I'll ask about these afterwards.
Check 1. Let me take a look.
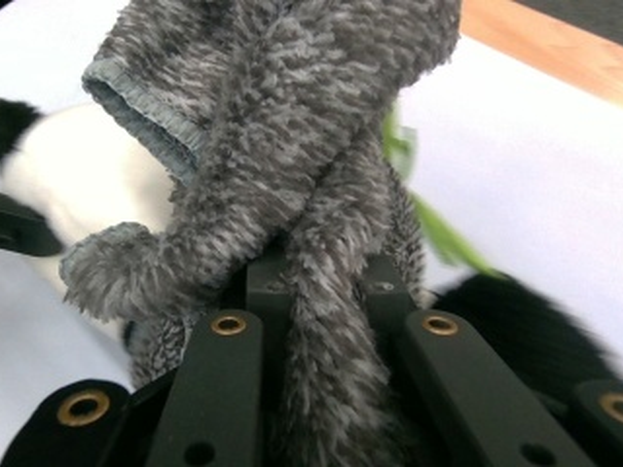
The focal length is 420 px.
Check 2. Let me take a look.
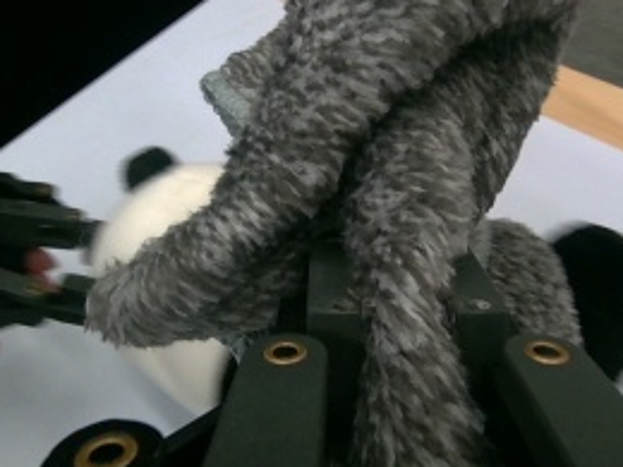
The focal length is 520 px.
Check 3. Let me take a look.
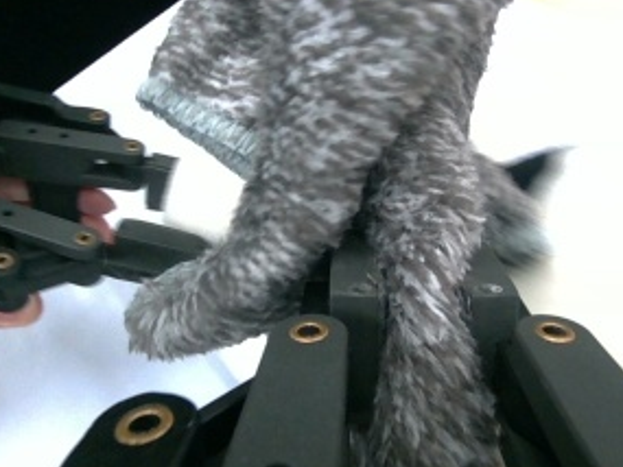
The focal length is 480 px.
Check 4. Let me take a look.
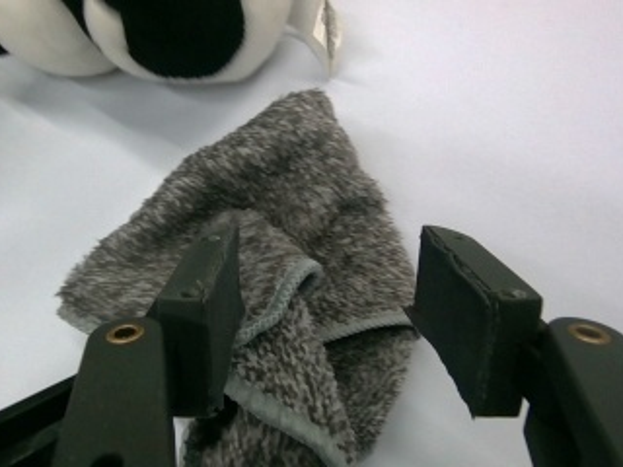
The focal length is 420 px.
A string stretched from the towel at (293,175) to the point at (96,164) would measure six inches.
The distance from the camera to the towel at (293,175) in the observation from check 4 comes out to seven inches.
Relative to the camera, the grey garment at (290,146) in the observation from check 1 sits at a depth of three inches.
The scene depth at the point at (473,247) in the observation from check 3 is three inches.
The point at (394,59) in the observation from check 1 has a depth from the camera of three inches.
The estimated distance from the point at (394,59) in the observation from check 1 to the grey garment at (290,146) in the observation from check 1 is one inch.
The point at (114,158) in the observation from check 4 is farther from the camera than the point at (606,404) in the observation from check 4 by nine inches.
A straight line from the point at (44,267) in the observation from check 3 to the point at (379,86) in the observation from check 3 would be five inches long.
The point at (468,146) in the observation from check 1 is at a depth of eleven inches.
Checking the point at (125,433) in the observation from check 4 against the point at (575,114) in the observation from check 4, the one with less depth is the point at (125,433) in the observation from check 4.
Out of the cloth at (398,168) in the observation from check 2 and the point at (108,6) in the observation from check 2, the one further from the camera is the point at (108,6) in the observation from check 2.
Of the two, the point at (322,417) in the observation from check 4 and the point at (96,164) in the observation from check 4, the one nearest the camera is the point at (322,417) in the observation from check 4.
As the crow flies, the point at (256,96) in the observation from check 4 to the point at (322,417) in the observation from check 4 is nine inches.
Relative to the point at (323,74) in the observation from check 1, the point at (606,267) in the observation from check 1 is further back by six inches.
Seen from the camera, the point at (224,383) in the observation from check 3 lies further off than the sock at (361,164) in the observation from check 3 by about seven inches.
